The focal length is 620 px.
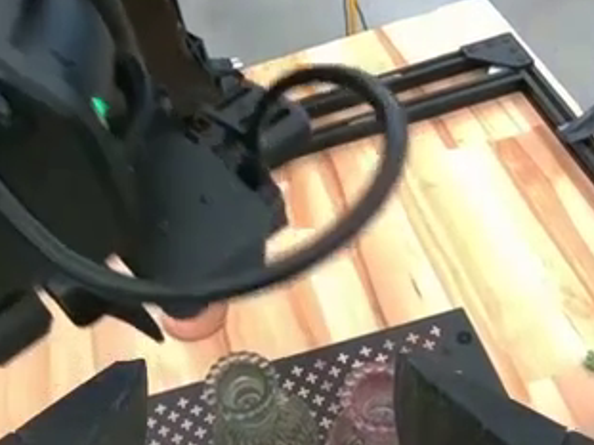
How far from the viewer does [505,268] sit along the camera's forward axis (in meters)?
0.61

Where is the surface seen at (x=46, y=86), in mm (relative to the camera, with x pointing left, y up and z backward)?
(55, 30, -132)

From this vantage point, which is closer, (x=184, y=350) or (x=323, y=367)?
(x=323, y=367)

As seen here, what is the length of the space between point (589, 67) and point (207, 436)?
2.12m

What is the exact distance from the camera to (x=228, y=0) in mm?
2694

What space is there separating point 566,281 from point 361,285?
0.601 ft

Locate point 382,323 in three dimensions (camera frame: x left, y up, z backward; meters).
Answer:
(-0.079, -0.096, -0.588)

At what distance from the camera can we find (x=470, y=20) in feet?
2.78

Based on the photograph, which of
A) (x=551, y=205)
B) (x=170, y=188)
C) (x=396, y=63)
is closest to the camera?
(x=170, y=188)

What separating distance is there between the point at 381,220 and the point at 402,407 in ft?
1.86

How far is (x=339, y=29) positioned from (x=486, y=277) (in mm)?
2008

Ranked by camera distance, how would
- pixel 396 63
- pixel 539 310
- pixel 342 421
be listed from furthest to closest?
pixel 396 63, pixel 539 310, pixel 342 421

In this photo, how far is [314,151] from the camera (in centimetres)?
73.5

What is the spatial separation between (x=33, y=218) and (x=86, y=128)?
28mm

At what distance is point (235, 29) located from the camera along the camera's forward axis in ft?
8.39

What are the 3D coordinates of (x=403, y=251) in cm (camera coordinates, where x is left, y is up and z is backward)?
(-10.5, -3.0, -63.7)

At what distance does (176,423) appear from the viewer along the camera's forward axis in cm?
40.1

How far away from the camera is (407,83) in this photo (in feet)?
2.56

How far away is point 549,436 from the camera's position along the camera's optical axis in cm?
7.4

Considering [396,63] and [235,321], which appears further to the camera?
[396,63]

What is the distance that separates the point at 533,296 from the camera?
59.0 cm

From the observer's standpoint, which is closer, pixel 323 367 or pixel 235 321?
pixel 323 367

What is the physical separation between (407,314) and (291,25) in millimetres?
2116
